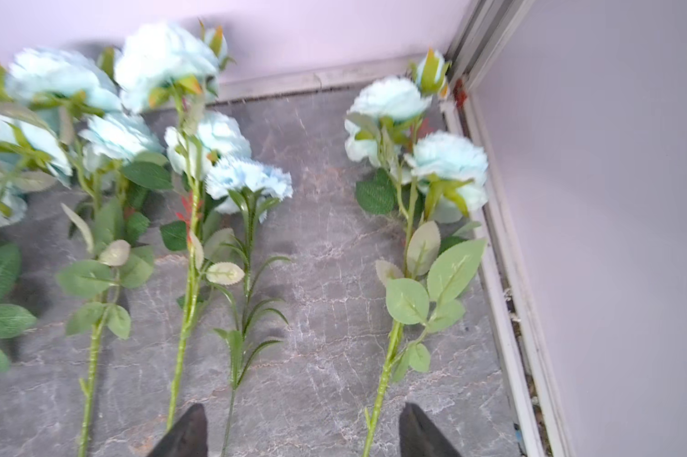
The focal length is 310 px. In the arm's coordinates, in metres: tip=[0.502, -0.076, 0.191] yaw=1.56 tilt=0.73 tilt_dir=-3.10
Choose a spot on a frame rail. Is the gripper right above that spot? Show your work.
Frame rail: at (514, 344)
Going straight down, the gripper lands at: (310, 372)
Error right in the image ≈ 0.184 m
Error up in the image ≈ 0.024 m
Image right, in the arm's axes = (cos(yaw), sin(yaw)) = (cos(1.56), sin(1.56)) = (0.011, 1.000)
Image up, in the arm's axes = (-sin(yaw), cos(yaw)) = (-1.000, 0.011)
Move = error right × image right + error up × image up = 0.184 × (0.011, 1.000) + 0.024 × (-1.000, 0.011) = (-0.022, 0.184) m
Target = tip + move = (0.502, -0.076) + (-0.022, 0.184) = (0.480, 0.108) m
Length of the move = √((-0.022)² + 0.184²) = 0.185 m
Lined up (within 0.02 m)? 0.185 ≥ 0.02, so no
